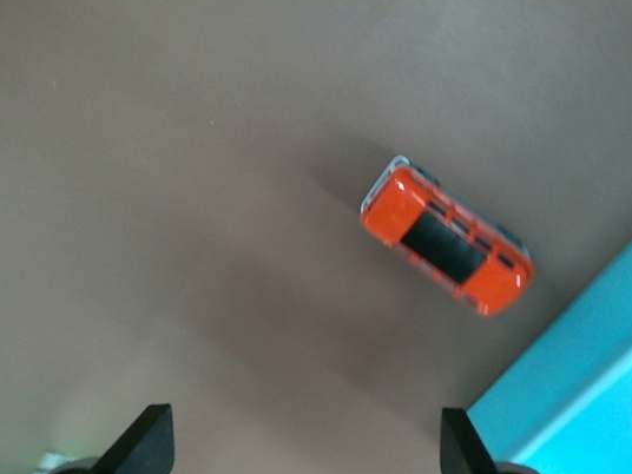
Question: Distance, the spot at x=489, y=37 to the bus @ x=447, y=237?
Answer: 13 centimetres.

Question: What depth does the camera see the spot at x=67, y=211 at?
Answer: 41 centimetres.

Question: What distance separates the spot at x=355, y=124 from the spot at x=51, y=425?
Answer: 44 centimetres.

